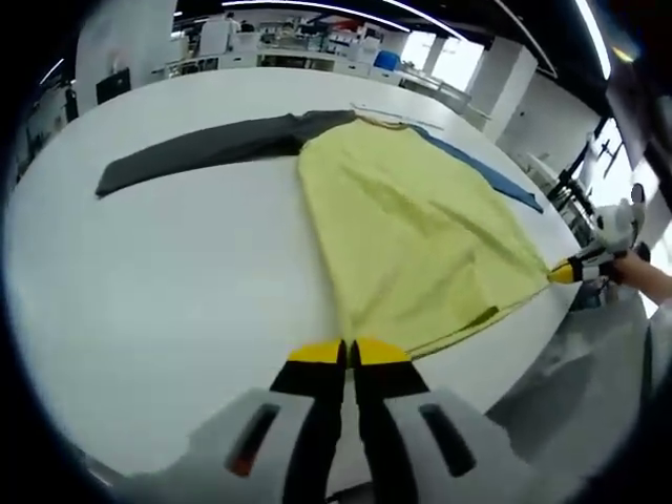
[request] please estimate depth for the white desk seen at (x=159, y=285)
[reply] About 12.2 centimetres.
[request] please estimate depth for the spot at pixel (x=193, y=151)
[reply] About 21.8 centimetres.
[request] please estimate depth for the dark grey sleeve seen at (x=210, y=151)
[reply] About 22.3 centimetres.
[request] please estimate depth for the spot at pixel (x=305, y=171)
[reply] About 23.1 centimetres.
